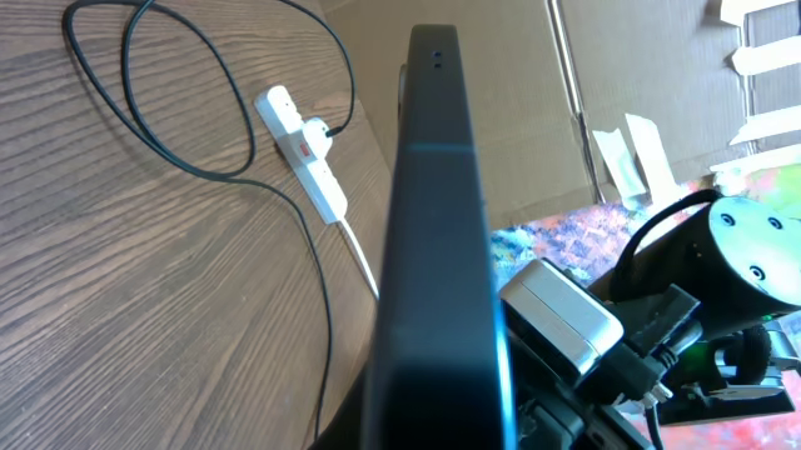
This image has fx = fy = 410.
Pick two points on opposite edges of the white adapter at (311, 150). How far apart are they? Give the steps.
True size ≈ 20.1 cm
Endpoints: (274, 88), (346, 208)
Size in the image = √((346 - 274)² + (208 - 88)²) = 140 px
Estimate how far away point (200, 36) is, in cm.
46.3
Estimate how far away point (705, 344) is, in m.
0.24
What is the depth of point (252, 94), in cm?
53.0
